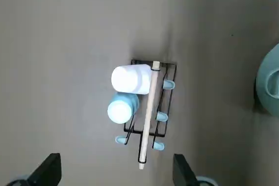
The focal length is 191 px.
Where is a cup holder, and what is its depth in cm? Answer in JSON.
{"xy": [147, 111], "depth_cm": 41.6}
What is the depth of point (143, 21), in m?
0.536
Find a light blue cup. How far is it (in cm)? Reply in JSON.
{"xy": [122, 108], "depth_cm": 42.8}
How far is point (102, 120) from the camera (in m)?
0.612
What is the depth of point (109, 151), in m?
0.634
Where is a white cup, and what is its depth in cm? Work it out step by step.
Position in the image: (131, 79)
Opposite edges: (130, 92), (132, 64)
Size in the image = √((132 - 130)² + (92 - 64)²) = 28 px
Real size ≈ 6.5 cm
Depth = focal length · real size / size in the image = 191 · 6.5 / 28 = 44.3 cm
